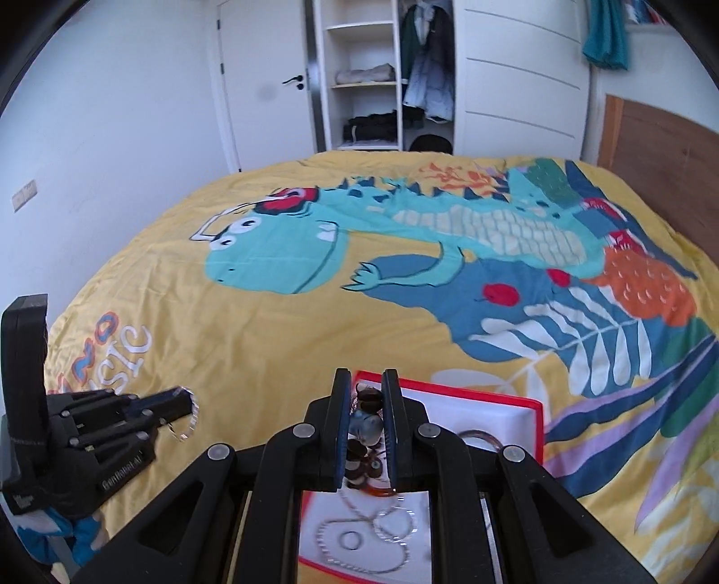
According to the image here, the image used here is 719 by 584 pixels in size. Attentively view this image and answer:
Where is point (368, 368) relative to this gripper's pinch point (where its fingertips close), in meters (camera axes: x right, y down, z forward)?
(0.002, 0.037, 0.196)

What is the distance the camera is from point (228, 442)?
265 millimetres

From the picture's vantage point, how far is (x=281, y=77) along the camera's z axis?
135.4 cm

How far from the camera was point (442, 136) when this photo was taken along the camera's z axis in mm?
1567

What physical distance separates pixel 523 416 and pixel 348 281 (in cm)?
31.9

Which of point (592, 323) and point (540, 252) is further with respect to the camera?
point (540, 252)

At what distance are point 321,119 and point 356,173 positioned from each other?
123.0 centimetres

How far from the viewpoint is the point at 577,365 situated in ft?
0.923

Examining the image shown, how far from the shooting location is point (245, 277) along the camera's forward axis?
0.471 m

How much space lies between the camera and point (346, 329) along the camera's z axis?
36.9 cm

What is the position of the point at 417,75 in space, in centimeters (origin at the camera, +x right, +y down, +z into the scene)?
(26.1, -116.7, 101.7)

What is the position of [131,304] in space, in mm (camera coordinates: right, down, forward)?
(-505, -4, 439)

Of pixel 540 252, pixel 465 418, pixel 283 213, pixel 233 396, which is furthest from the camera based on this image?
pixel 283 213

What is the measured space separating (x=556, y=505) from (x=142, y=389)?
475mm

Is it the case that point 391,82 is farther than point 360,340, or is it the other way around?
point 391,82

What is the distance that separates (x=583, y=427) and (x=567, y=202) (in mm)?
662

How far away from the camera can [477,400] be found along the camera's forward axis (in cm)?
26.1

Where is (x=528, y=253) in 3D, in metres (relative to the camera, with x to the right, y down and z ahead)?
(0.315, -0.104, 0.465)

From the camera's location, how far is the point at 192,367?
338 millimetres

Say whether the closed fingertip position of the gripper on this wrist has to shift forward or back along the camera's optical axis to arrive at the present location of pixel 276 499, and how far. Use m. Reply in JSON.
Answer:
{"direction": "back", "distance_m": 0.083}

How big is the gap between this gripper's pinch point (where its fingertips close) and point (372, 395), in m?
0.019

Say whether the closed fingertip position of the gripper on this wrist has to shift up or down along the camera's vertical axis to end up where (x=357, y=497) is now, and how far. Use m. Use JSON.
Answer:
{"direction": "down", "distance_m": 0.147}

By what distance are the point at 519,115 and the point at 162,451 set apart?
1695 millimetres

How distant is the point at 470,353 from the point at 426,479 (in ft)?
0.926

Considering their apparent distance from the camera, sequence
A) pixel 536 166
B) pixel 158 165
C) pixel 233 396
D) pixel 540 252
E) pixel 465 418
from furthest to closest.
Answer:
pixel 158 165 > pixel 536 166 > pixel 540 252 > pixel 233 396 > pixel 465 418

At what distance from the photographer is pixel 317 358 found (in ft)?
1.114

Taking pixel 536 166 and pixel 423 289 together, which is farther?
pixel 536 166
